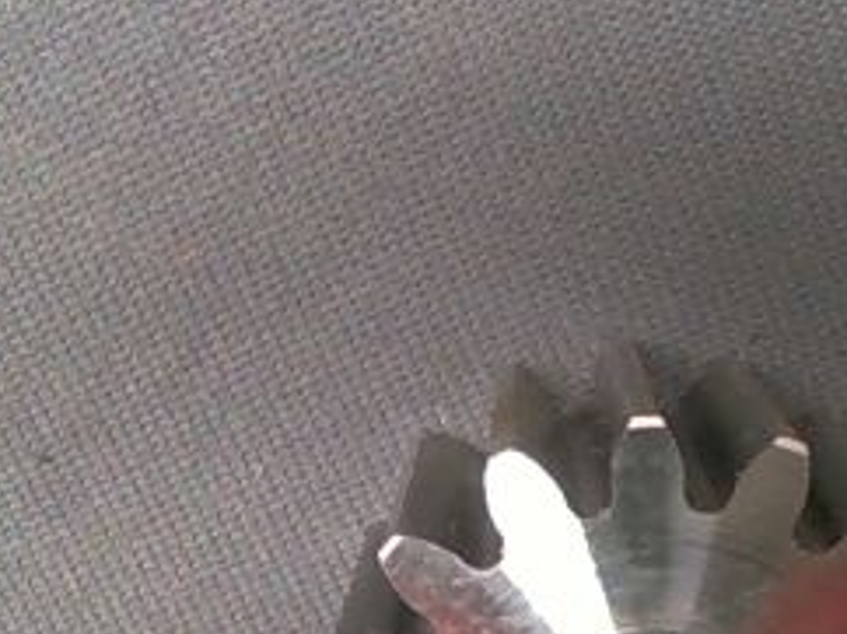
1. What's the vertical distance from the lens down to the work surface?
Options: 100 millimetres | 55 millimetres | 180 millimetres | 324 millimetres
100 millimetres
